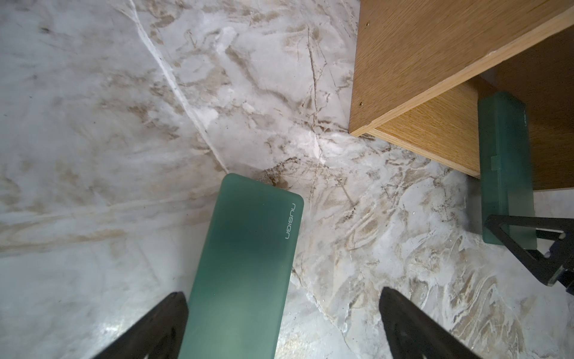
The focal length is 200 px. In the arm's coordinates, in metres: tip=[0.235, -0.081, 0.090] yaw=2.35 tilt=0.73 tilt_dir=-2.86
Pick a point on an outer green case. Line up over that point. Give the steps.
Outer green case: pixel (236, 303)
Where the gripper would land: (256, 274)
Error right in the image ≈ -0.014 m
Error up in the image ≈ -0.016 m
Image right, in the arm's axes = (cos(yaw), sin(yaw)) = (cos(2.35), sin(2.35)) = (-0.703, 0.711)
Image up, in the arm's axes = (-sin(yaw), cos(yaw)) = (-0.711, -0.703)
Move = error right · image right + error up · image up = -0.014 · (-0.703, 0.711) + (-0.016) · (-0.711, -0.703) = (0.021, 0.001) m
Goal = tip + move = (0.235, -0.081) + (0.021, 0.001) = (0.256, -0.080) m
Length of the move = √(0.021² + 0.001²) = 0.021 m
Already lined up (within 0.02 m)? 0.021 ≥ 0.02, so no
